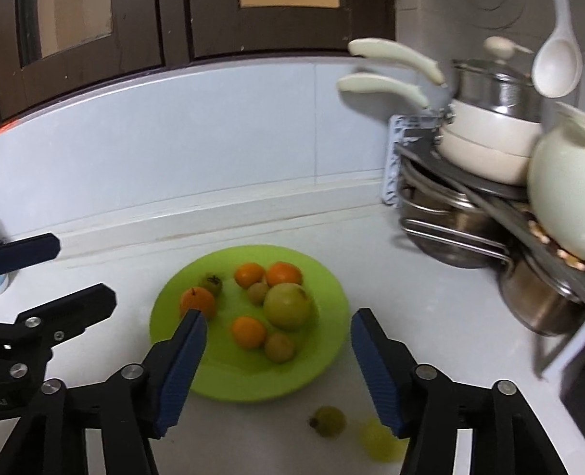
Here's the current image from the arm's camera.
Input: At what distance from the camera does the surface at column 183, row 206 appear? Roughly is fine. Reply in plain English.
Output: The camera is 437 millimeters from the surface at column 183, row 206.
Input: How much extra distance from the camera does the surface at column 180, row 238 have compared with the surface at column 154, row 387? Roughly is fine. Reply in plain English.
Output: Around 380 millimeters, I think.
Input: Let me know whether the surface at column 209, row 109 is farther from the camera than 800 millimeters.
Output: no
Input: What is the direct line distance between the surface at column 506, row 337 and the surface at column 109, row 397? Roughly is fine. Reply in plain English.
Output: Around 385 millimeters.
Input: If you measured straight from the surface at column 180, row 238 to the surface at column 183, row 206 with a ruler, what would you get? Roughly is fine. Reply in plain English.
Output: About 52 millimeters apart.
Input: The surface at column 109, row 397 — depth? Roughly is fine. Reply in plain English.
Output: 60 millimeters or so.
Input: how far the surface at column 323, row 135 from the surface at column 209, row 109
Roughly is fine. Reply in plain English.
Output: 176 millimeters or so.
